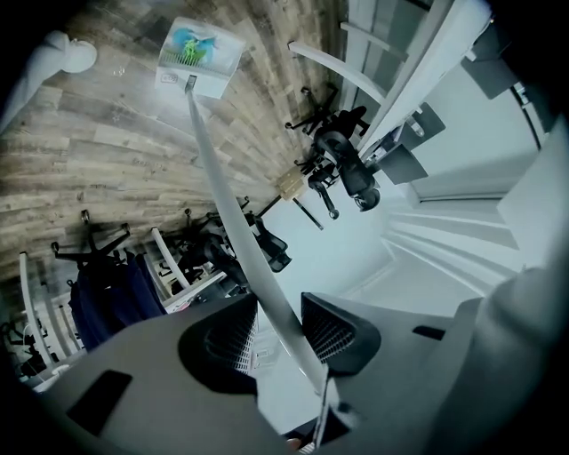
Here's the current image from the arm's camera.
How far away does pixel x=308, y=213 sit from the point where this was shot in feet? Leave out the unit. 9.6
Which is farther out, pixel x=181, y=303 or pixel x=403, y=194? pixel x=403, y=194
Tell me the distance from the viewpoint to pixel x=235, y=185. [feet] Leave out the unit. 5.0
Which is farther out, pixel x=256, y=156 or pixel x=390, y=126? pixel x=256, y=156
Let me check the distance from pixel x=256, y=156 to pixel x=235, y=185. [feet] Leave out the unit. 1.4
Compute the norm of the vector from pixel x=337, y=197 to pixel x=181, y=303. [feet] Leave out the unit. 9.9
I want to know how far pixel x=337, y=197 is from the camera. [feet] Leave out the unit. 8.9
